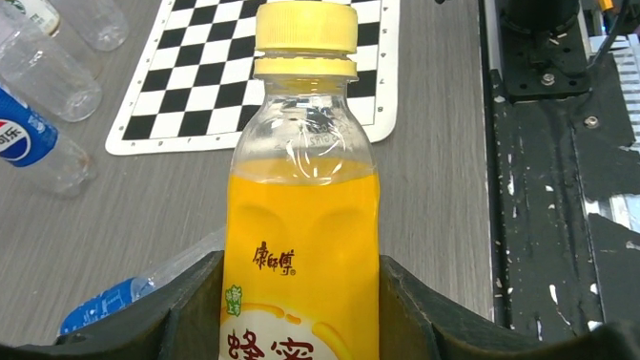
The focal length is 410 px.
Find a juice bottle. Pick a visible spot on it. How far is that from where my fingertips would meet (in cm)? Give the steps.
Where the fingertips would meet: pixel (295, 262), depth ≈ 14.9 cm
Juice bottle: pixel (300, 297), depth ≈ 11.5 cm
Forward = object depth − fingertip depth = 11.5 − 14.9 = -3.4 cm
Right of the fingertips ≈ 0.2 cm
Down from the fingertips ≈ 0.5 cm
Total distance = √(forward² + right² + down²) = √((-3.4)² + 0.2² + 0.5²) = 3.4 cm
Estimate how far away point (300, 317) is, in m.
0.116
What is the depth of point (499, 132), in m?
0.373
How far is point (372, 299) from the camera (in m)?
0.124
